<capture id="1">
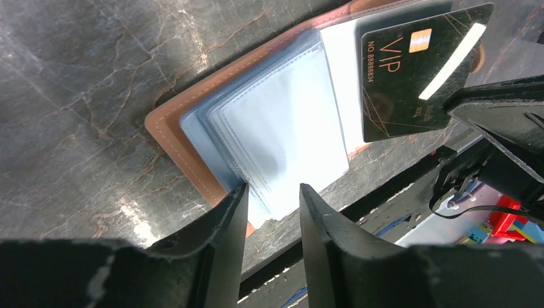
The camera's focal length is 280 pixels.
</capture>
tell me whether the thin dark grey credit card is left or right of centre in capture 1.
Right.
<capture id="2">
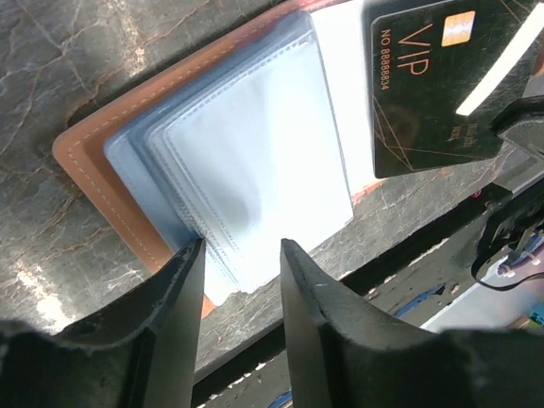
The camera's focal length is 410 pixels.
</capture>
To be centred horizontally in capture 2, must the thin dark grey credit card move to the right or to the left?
Left.
